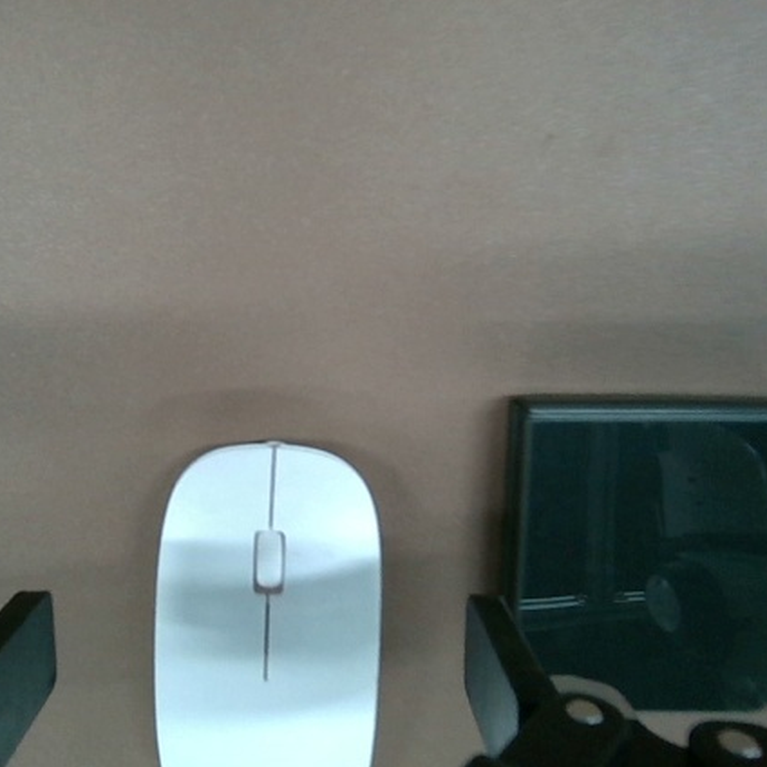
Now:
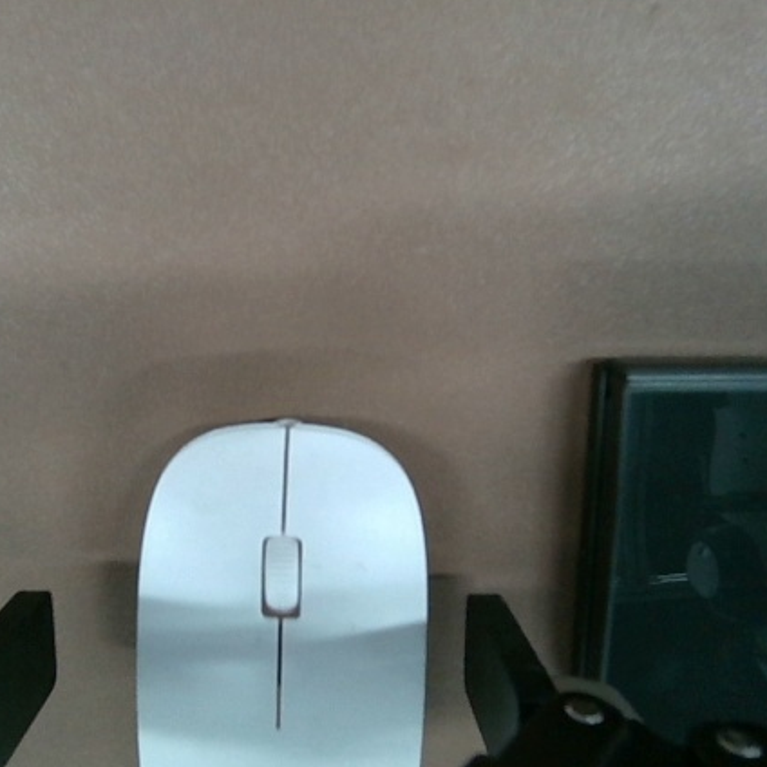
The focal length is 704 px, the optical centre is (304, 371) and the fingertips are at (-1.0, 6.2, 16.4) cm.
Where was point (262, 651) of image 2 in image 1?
[253, 621]
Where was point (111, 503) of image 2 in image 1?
[133, 507]
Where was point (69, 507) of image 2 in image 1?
[100, 511]
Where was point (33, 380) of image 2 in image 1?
[74, 409]
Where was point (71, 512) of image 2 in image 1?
[101, 515]
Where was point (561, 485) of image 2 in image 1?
[486, 497]
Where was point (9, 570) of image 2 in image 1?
[49, 562]
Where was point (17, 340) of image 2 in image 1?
[62, 377]
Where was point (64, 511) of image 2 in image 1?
[95, 513]
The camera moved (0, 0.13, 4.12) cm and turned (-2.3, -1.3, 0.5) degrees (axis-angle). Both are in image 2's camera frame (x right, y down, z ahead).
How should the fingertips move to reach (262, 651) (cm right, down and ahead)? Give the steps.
In image 1: (253, 621)
Lens distortion: small
With the camera's turn undone = (253, 621) rotated by (2.3, 1.3, -0.5) degrees = (272, 590)
Parallax in y = 590 - 651 = -61 px
Pixels from centre = 590 - 371 = 219 px
Depth = (focal length * move down - pixels from centre * move ahead) / parallax = (704 * 0.13 - 219 * 4.12) / (-61) = (91.52 - 902.28) / (-61) = -810.76 / (-61) = 13.3 cm
Right of the camera = (x - centre x) * depth / focal length = (262 - 304) * 13.3 / 704 = -0.8 cm
Down from the camera = (y - centre y) * depth / focal length = (651 - 371) * 13.3 / 704 = 5.3 cm
From the fingertips = (right, down, depth) - fingertips = (-0.8, 5.3, 13.3) - (-1.0, 6.2, 16.4) = (0.2, -0.9, -3.1) cm
Between the fingers? maybe
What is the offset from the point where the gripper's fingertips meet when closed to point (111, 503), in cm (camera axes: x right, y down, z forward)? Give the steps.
In image 1: (133, 507)
Lens distortion: small
With the camera's turn undone = (133, 507) rotated by (2.3, 1.3, -0.5) degrees = (152, 479)
Parallax in x = 152 - 111 = 41 px
Pixels from centre = 152 - 304 = -152 px
Depth = (focal length * move right - pixels from centre * move ahead) / parallax = (704 * 0 - (-152) * 4.12) / 41 = (0 - (-626.24)) / 41 = 626.24 / 41 = 15.3 cm
Right of the camera = (x - centre x) * depth / focal length = (111 - 304) * 15.3 / 704 = -4.2 cm
Down from the camera = (y - centre y) * depth / focal length = (503 - 371) * 15.3 / 704 = 2.9 cm
From the fingertips = (right, down, depth) - fingertips = (-4.2, 2.9, 15.3) - (-1.0, 6.2, 16.4) = (-3.2, -3.3, -1.1) cm
Between the fingers? no
